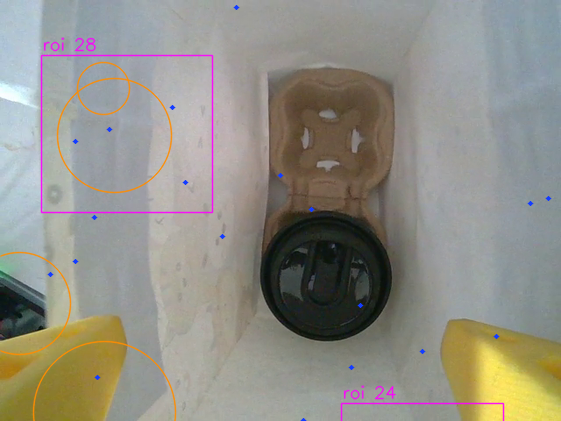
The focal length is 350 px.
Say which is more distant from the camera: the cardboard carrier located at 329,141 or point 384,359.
The cardboard carrier located at 329,141
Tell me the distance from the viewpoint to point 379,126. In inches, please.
11.5 inches
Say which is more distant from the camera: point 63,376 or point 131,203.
Point 131,203
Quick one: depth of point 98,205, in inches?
4.4 inches
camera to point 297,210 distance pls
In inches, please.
12.8 inches
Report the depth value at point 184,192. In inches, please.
6.5 inches
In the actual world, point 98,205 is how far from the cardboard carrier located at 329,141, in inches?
9.9 inches
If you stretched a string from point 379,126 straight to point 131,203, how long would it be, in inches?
8.9 inches
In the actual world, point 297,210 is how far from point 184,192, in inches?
6.8 inches
